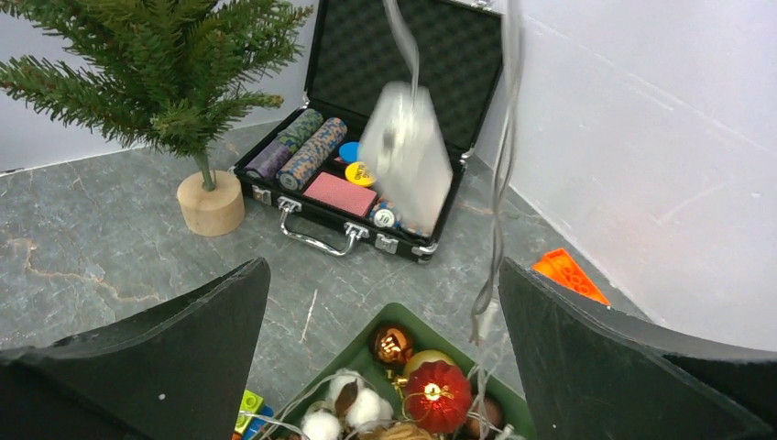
The fingertips would come level with the green box at (355, 357) after a forward move of 6.6 cm.
The gap between the jaw tips and the red bauble is about 22.1 cm.
To bring the tool in line with the green box at (355, 357), nudge it left.
